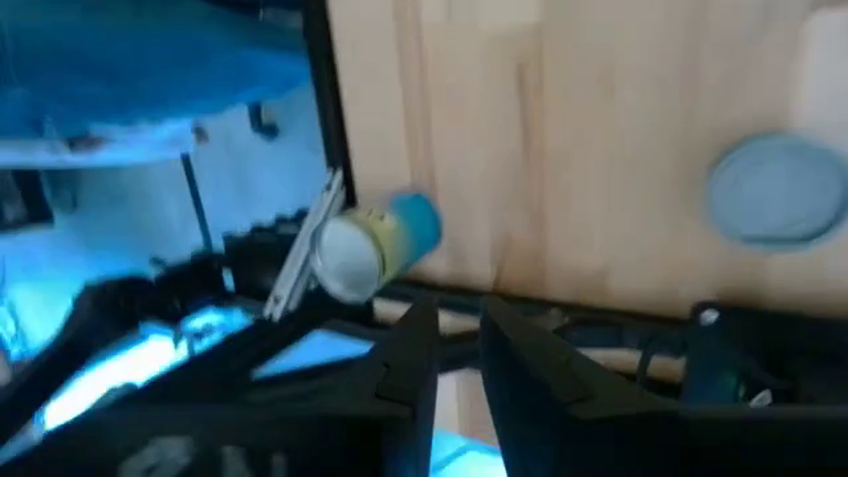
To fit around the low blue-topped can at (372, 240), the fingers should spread 6.2 cm.
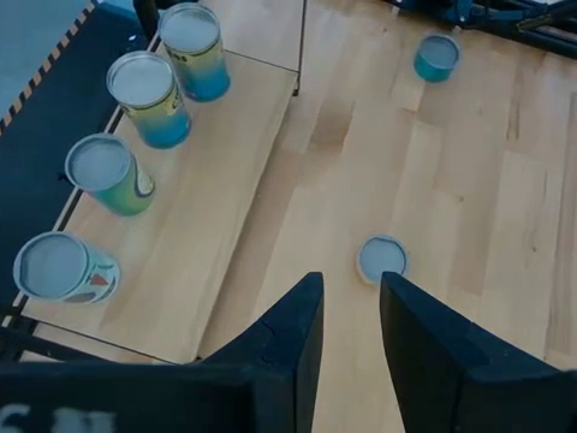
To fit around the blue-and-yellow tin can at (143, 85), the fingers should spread 6.4 cm.
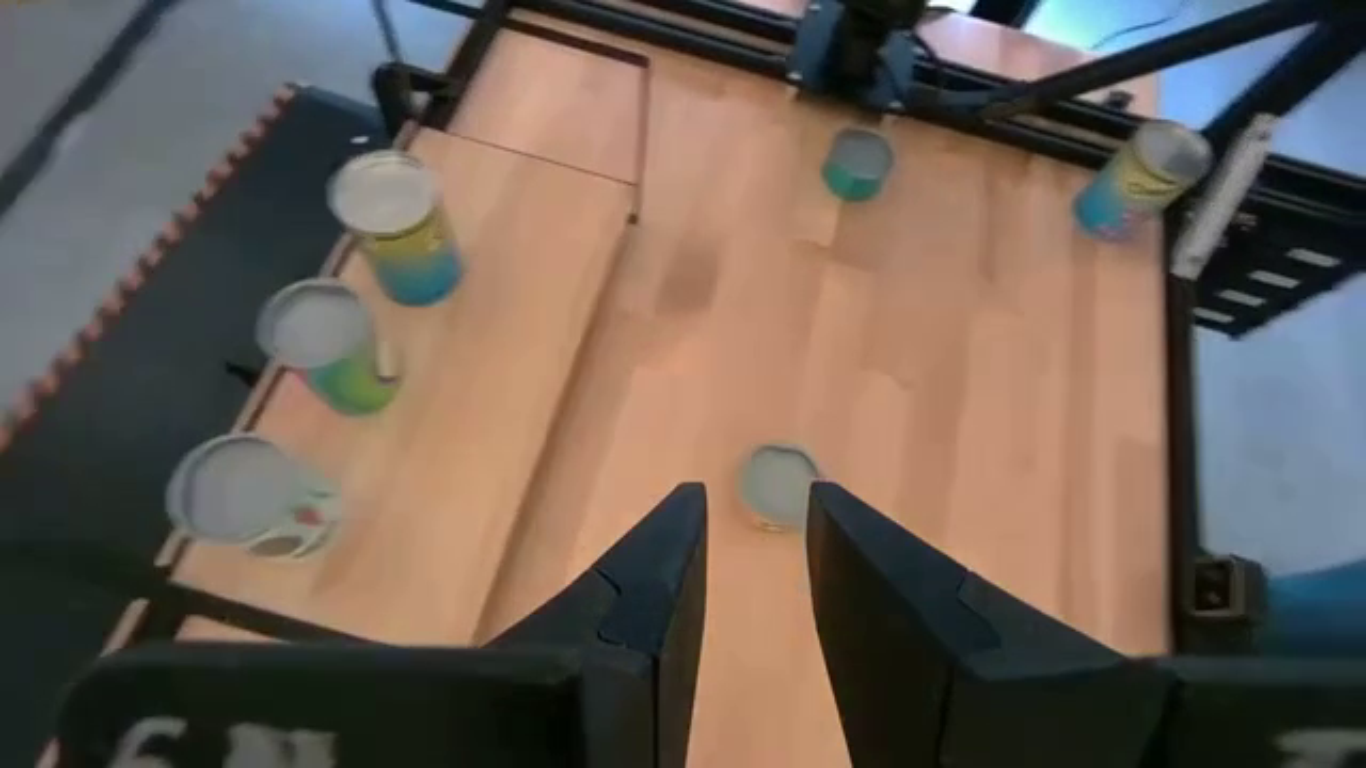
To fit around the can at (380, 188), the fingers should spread 6.3 cm.
